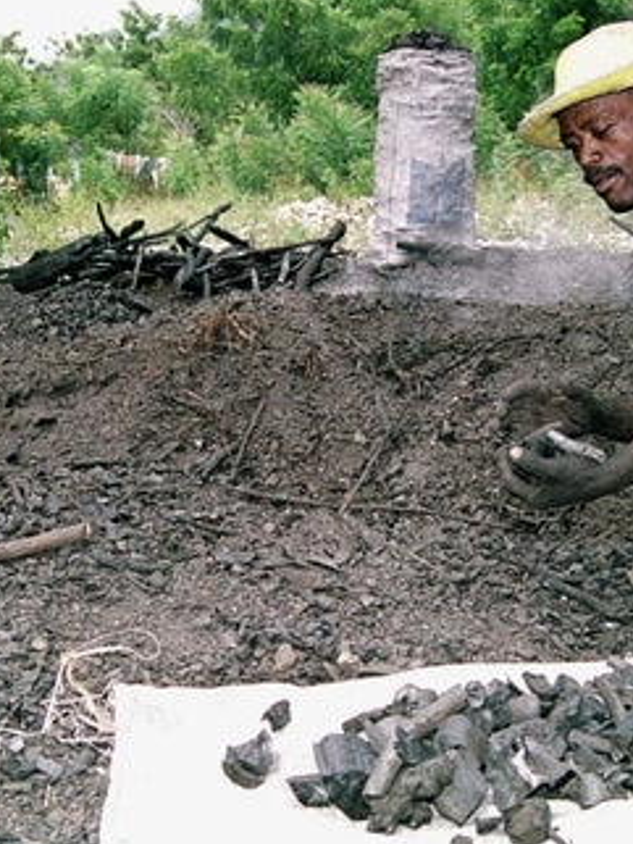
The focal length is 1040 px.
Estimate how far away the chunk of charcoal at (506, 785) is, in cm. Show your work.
Edge pixels: (509, 760), (509, 810)
Actual size ~ 10.1 cm
Size in pixels = 810 - 760 = 50 px
Distance = focal length * actual size / size in pixels = 1040 * 10.1 / 50 = 210.1 cm
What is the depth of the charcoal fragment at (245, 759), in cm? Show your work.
Edge pixels: (258, 731), (257, 787)
Actual size ~ 11.9 cm
Size in pixels = sqrt((258 - 257)**2 + (787 - 731)**2) = 56 px
Distance = focal length * actual size / size in pixels = 1040 * 11.9 / 56 = 221.0 cm
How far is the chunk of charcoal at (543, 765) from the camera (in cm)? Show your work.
Edge pixels: (522, 739), (563, 781)
Actual size ~ 12.4 cm
Size in pixels = sqrt((563 - 522)**2 + (781 - 739)**2) = 59 px
Distance = focal length * actual size / size in pixels = 1040 * 12.4 / 59 = 218.6 cm
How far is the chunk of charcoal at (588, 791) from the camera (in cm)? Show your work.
Edge pixels: (569, 779), (615, 799)
Actual size ~ 10.4 cm
Size in pixels = sqrt((615 - 569)**2 + (799 - 779)**2) = 50 px
Distance = focal length * actual size / size in pixels = 1040 * 10.4 / 50 = 216.3 cm
